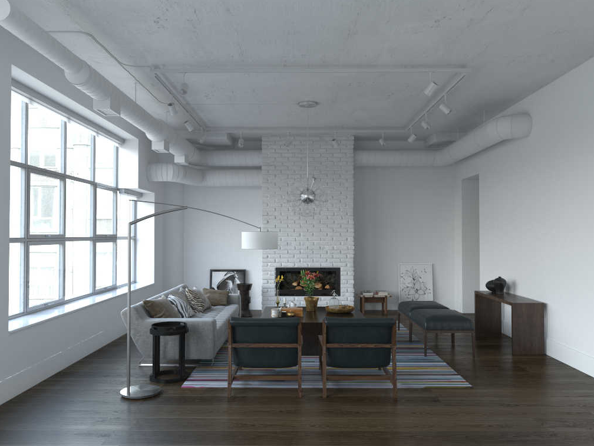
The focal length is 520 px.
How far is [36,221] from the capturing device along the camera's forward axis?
98.3ft

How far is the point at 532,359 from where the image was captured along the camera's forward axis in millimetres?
6002

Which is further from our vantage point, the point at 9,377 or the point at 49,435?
the point at 9,377

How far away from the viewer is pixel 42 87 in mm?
5304

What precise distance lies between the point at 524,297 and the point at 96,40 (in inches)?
229

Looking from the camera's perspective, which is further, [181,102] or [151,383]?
[181,102]

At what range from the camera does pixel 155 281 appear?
361 inches

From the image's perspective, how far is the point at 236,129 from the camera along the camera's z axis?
8917mm

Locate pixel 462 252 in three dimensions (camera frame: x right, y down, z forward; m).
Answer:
(3.04, 0.53, 9.58)

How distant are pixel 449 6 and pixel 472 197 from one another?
5.98 metres

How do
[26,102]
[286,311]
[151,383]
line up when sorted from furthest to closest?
[286,311], [26,102], [151,383]

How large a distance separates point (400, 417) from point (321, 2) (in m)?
3.29

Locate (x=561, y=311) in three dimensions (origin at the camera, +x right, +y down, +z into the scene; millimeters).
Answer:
(2996, 999, 5931)

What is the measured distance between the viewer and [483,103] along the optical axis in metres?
7.16

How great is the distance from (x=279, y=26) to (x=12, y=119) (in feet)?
99.3

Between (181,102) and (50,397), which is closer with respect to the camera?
(50,397)

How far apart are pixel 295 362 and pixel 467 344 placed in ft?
10.1

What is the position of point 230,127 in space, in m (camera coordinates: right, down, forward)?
(-1.11, -1.60, 8.72)

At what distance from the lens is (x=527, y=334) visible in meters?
6.24

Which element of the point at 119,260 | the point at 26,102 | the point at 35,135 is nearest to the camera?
the point at 26,102

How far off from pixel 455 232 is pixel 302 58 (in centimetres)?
577

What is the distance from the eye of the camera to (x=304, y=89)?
6.48m

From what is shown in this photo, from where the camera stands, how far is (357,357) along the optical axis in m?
4.72
